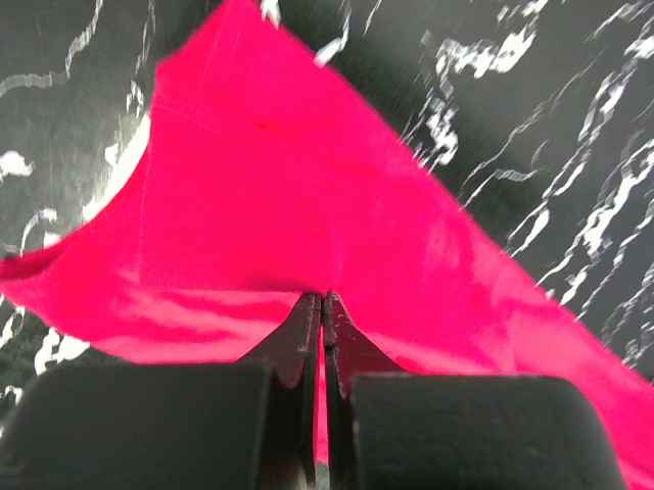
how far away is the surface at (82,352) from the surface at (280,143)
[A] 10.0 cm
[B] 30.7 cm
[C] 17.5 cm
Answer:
[C]
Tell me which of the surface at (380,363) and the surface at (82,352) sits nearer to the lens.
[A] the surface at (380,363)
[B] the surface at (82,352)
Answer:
[A]
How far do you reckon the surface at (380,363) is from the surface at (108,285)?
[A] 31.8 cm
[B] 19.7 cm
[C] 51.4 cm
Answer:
[B]
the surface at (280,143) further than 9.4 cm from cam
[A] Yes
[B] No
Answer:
[A]
